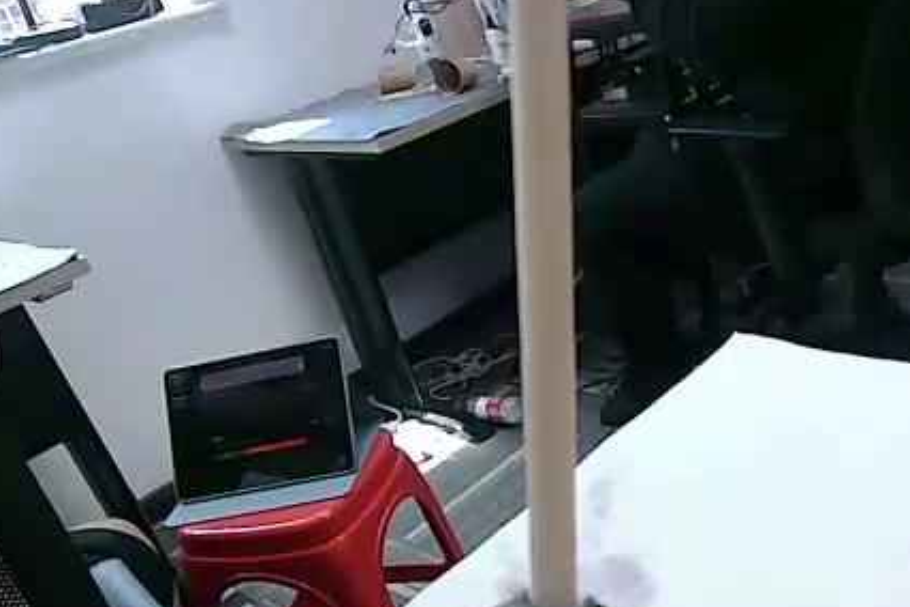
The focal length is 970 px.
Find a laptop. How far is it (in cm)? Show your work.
Position in the image: (261, 422)
Edge pixels: (172, 449), (350, 414)
Apparent size = sqrt((350 - 172)^2 + (449 - 414)^2) = 181 px
Physical size ≈ 21.8 cm
Distance = focal length * physical size / apparent size = 970 * 21.8 / 181 = 116.8 cm
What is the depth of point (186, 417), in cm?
118.7
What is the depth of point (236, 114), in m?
1.924
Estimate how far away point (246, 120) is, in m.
1.943
